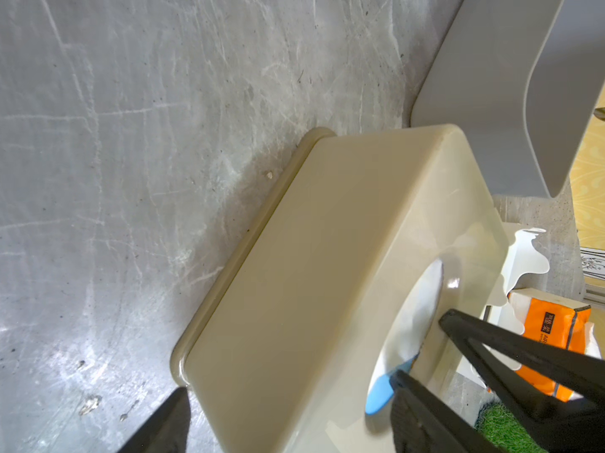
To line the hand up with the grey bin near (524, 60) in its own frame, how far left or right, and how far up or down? right: 15.6 cm / up: 10.6 cm
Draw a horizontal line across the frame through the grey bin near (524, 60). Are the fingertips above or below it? below
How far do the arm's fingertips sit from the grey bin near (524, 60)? 24.3 cm
